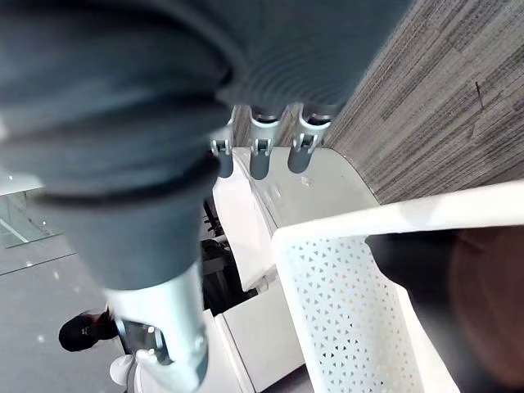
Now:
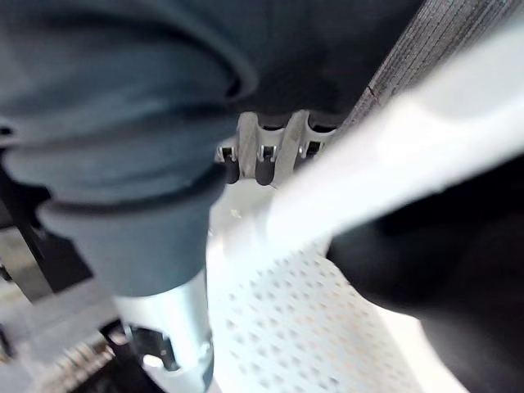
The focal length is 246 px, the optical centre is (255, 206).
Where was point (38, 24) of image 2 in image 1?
on the gripper
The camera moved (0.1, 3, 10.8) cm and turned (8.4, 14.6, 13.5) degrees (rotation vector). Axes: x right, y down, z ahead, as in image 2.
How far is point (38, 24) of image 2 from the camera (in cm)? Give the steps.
Match in image 1: it moves with the camera, so can't triangulate
Depth by eye ≈ 3.1 cm
